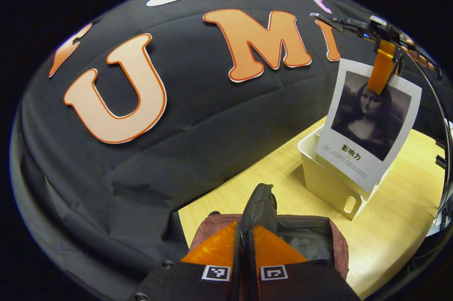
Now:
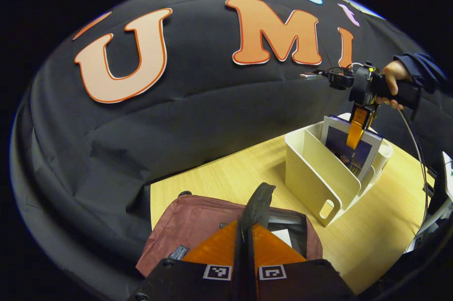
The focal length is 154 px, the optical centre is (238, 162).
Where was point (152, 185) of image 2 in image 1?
[179, 211]
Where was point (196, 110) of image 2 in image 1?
[207, 134]
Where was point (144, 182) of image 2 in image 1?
[171, 209]
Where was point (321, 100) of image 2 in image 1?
[320, 98]
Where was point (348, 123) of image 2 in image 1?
moved
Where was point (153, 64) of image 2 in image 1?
[153, 98]
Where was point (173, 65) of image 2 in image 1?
[173, 95]
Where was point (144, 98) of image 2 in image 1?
[154, 133]
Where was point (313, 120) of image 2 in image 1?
[317, 118]
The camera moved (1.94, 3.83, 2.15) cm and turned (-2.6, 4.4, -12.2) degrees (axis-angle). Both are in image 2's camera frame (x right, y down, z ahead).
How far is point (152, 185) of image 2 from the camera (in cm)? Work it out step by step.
In image 1: (179, 211)
Lens distortion: too large to triangulate
Estimated depth ≈ 57.8 cm
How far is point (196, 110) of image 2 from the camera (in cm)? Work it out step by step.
In image 1: (207, 134)
Lens distortion: too large to triangulate
Estimated depth ≈ 41.5 cm
